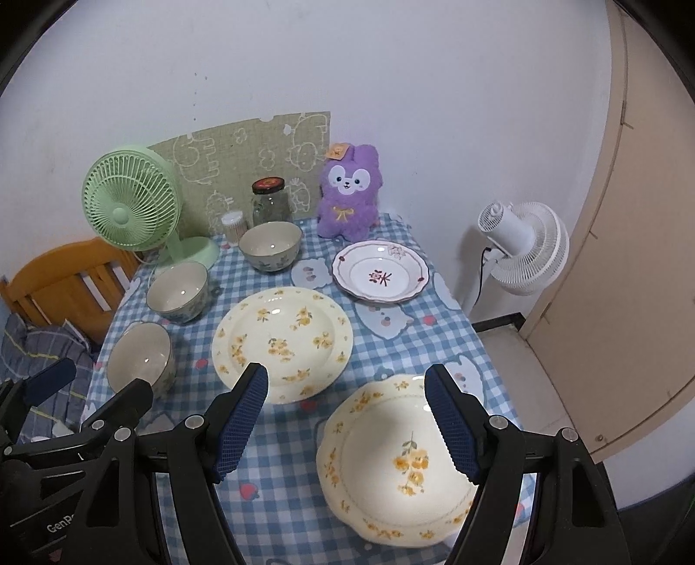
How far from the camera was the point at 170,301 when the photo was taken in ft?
1.376

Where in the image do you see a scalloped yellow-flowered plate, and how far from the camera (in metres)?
(391,461), 0.268 metres

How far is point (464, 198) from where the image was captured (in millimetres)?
710

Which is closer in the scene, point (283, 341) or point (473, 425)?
point (473, 425)

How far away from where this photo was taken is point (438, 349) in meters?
0.390

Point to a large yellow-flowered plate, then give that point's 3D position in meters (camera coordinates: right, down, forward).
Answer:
(282, 341), at (-0.095, 0.066, 0.397)

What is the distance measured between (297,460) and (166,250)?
1.814ft

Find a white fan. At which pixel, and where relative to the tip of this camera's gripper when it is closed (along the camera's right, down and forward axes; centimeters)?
(521,248), offset (48.1, -17.3, 48.0)

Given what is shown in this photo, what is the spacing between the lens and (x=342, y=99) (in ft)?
1.542

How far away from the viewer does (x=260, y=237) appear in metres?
0.523

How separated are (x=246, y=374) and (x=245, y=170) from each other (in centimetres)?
58.1

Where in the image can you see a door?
(630, 261)

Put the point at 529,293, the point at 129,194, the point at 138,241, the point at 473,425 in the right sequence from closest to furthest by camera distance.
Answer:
the point at 473,425 < the point at 129,194 < the point at 138,241 < the point at 529,293

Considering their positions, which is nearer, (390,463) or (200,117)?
(390,463)

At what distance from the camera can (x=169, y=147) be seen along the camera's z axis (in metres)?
0.442

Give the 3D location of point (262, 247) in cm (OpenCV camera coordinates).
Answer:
(-17.1, -10.5, 52.4)

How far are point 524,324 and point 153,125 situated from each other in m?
1.739

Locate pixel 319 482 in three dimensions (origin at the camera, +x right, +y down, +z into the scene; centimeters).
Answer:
(-3.1, 21.4, 25.7)

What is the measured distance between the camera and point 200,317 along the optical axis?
438mm

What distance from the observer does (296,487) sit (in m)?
0.251

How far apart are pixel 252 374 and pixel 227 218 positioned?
548 millimetres
